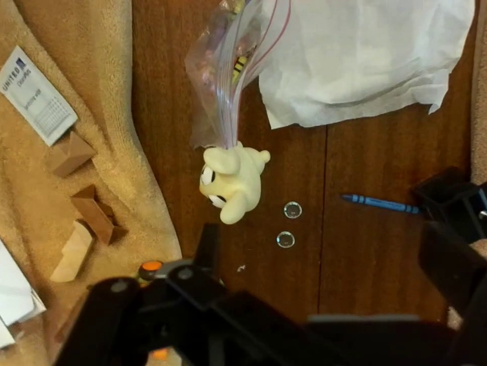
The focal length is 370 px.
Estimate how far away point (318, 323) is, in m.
0.097
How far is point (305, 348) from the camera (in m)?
0.075
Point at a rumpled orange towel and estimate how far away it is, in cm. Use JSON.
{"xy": [102, 61], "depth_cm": 34.5}
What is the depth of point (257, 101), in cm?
37.2
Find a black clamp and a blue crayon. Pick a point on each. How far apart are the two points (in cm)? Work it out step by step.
Black clamp: pixel (468, 208), depth ≈ 32.5 cm
Blue crayon: pixel (379, 203), depth ≈ 39.2 cm
Gap across the image ≈ 5.5 cm
Depth gap = 39.2 − 32.5 = 6.7 cm
Total distance = √(gap across the image² + depth gap²) = √(5.5² + 6.7²) = 8.7 cm
